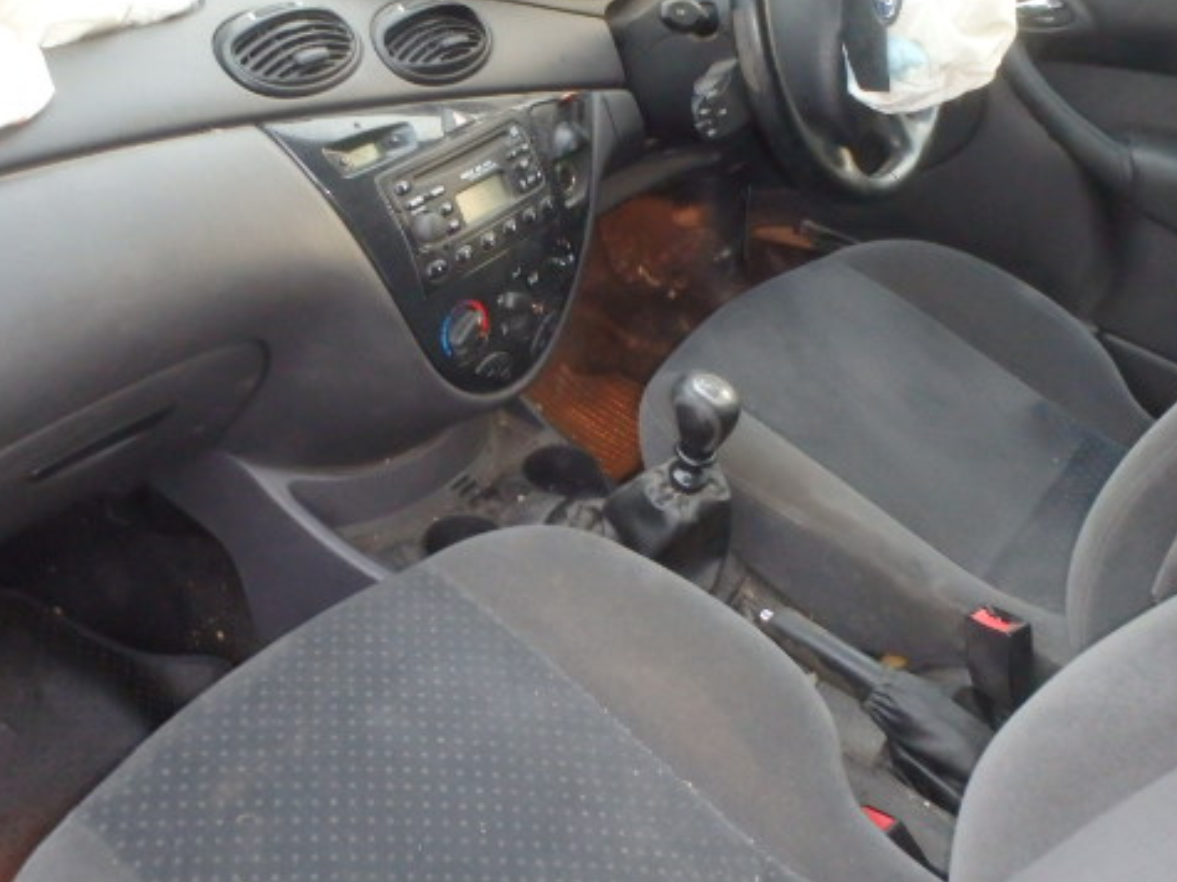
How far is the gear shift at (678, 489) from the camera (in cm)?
113.3
